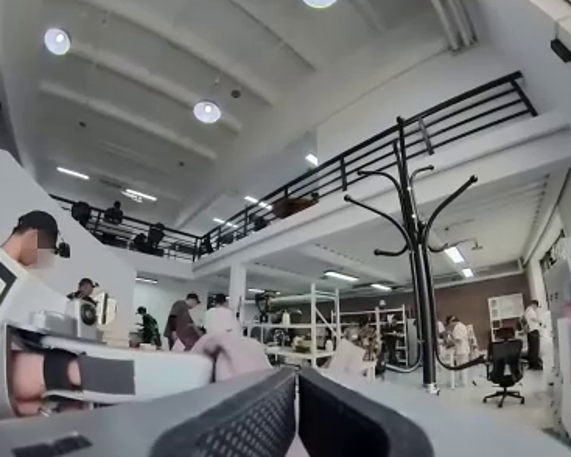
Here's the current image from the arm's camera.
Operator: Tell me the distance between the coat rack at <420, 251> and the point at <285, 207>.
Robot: Looks like 3.78 metres.
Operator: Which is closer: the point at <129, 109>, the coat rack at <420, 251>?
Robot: The coat rack at <420, 251> is closest.
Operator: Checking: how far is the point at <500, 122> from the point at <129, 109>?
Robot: I'd say 7.08 metres.
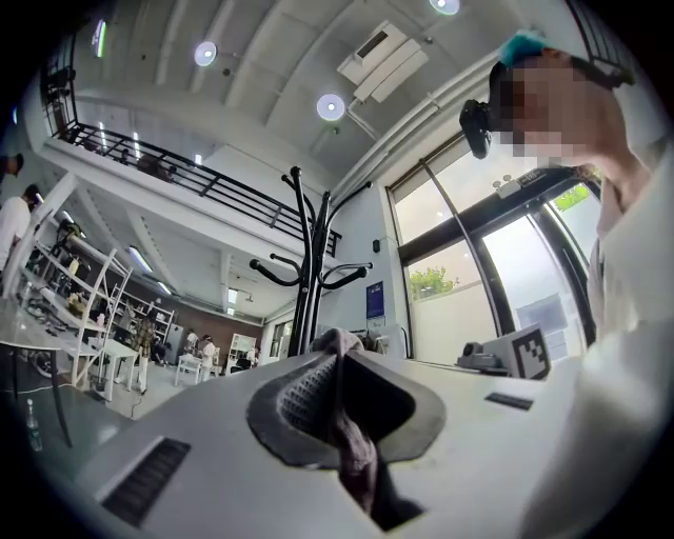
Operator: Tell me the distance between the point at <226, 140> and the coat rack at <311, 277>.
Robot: Looks like 4.27 metres.
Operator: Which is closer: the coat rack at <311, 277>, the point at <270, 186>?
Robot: The coat rack at <311, 277> is closest.
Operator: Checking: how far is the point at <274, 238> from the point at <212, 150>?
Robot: I'd say 3.28 metres.
